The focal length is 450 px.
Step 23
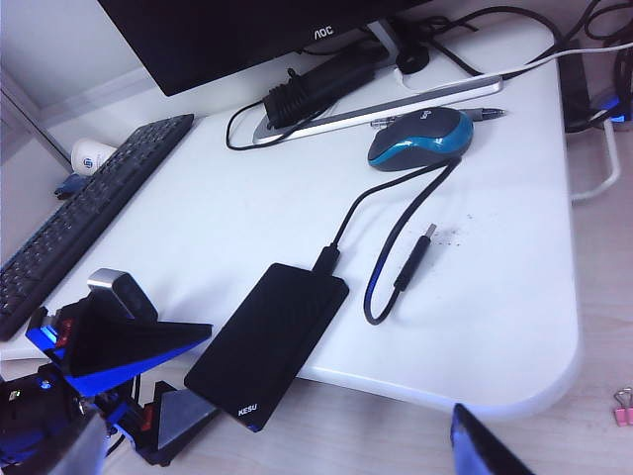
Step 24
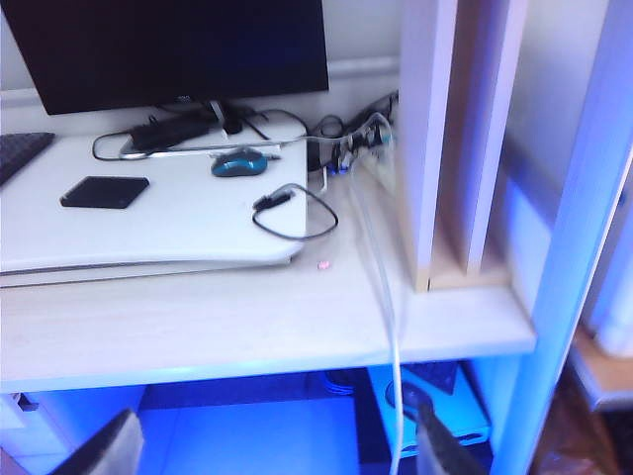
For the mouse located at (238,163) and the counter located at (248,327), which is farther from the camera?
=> The mouse
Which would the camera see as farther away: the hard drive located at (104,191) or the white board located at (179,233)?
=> The hard drive
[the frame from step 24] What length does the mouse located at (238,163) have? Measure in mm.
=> 89 millimetres
